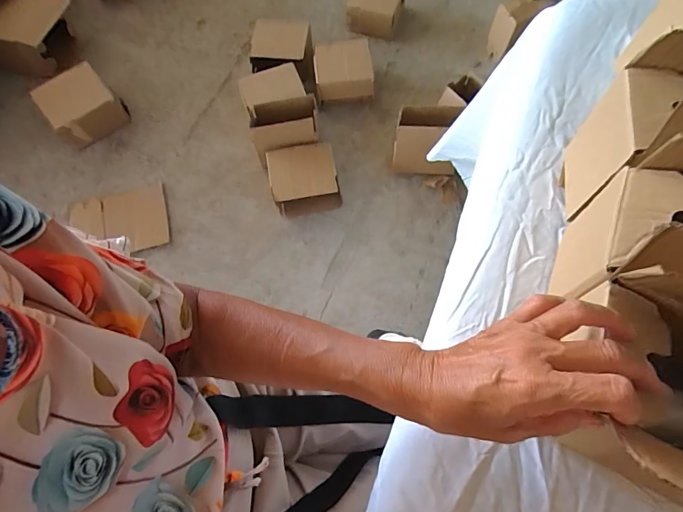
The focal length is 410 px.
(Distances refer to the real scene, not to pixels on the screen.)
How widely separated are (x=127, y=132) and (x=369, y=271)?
0.880 metres

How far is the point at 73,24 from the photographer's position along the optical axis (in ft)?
4.916

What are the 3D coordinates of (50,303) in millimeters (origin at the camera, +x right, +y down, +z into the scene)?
(-161, 27, 225)

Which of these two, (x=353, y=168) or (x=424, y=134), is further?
(x=353, y=168)

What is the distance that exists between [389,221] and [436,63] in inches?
23.11

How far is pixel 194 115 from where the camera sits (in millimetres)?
1301

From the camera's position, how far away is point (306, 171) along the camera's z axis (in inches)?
43.23

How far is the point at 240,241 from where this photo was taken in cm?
115.5

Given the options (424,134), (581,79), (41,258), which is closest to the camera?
(41,258)

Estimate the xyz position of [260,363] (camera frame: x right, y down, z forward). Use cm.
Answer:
(-6.1, 8.1, 30.6)

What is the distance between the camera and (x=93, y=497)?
0.196m

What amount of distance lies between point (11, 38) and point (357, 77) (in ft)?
3.828

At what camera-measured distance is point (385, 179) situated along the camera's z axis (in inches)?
47.55

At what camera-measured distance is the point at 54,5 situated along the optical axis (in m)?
1.368

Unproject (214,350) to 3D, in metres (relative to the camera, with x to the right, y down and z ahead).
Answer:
(-0.099, 0.074, 0.317)

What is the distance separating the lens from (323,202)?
1128 millimetres

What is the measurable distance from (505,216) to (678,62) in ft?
0.611

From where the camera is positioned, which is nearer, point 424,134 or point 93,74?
point 424,134

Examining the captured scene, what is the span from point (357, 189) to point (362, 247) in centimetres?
18.0

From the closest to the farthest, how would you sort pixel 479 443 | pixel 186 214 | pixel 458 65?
1. pixel 479 443
2. pixel 186 214
3. pixel 458 65

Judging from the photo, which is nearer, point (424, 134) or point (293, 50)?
point (424, 134)

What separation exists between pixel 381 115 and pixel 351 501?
1173mm

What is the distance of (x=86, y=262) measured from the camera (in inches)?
9.53
